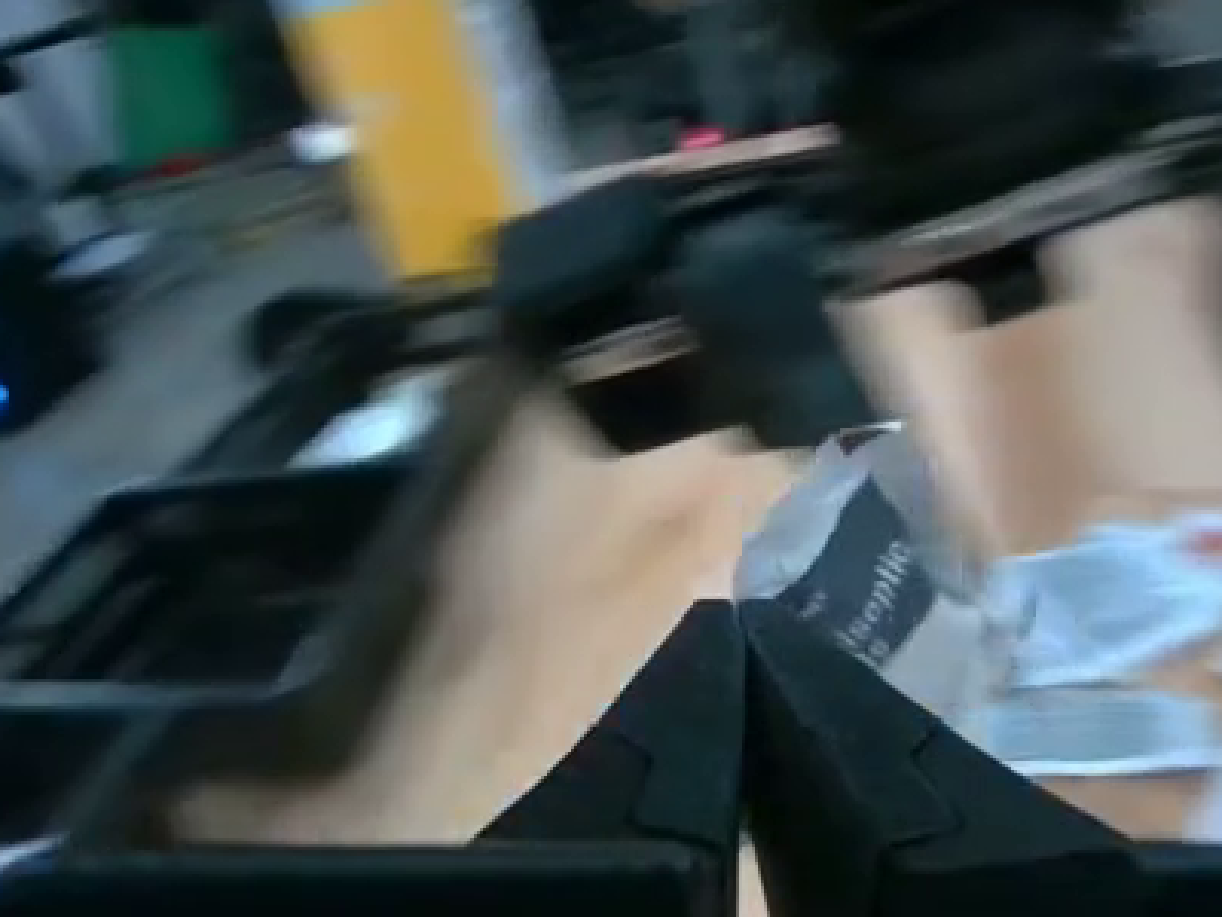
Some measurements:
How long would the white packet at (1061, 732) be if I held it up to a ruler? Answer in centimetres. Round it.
Somewhere around 6 centimeters.
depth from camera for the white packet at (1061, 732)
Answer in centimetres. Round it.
Its depth is about 25 centimeters.
